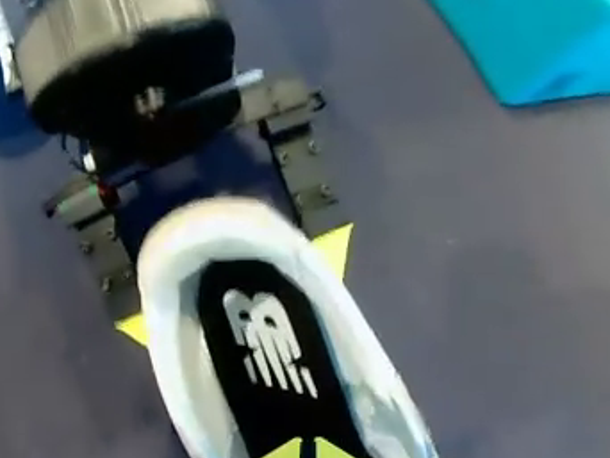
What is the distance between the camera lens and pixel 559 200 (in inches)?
9.89

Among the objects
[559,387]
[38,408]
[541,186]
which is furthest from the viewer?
[541,186]

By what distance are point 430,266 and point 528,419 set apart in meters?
0.138

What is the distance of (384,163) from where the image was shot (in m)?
0.241

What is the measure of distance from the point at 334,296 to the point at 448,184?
0.158 m

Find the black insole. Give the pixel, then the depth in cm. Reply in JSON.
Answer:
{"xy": [270, 335], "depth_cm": 16.5}

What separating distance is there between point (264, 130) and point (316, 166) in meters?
0.028

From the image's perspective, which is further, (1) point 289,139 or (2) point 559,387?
(2) point 559,387

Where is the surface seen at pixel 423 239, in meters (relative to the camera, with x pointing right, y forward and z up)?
(0.075, 0.232, -0.005)

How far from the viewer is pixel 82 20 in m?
0.076

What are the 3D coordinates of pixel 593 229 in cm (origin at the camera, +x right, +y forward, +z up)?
(24.1, 25.0, 1.3)

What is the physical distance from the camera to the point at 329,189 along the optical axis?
0.547ft

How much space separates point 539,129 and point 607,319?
0.170m

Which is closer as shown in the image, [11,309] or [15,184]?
[11,309]

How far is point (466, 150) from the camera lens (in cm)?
25.0

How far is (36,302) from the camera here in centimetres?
20.1

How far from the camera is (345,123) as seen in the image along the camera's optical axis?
24.6 centimetres

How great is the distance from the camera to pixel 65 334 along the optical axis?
0.651 feet
